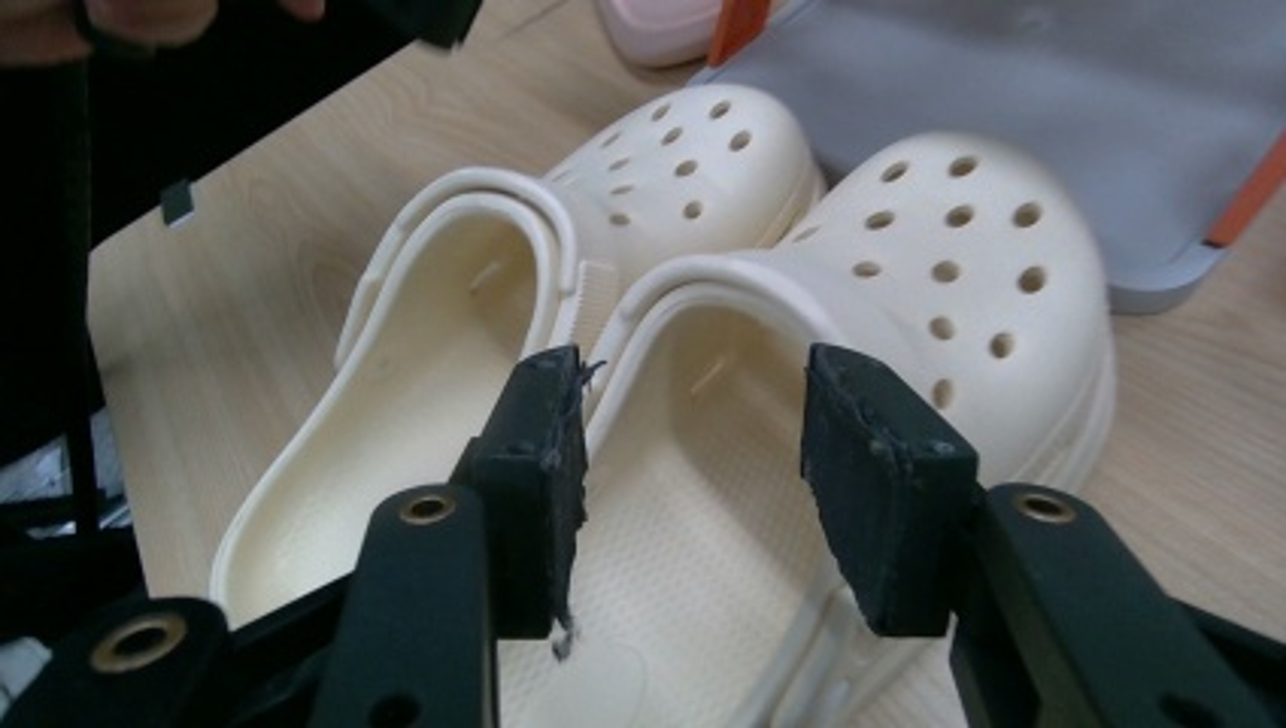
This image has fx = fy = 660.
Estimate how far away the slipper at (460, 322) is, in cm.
22.6
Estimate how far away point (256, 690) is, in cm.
6.1
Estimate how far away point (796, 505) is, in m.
0.197
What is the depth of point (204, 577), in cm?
25.9
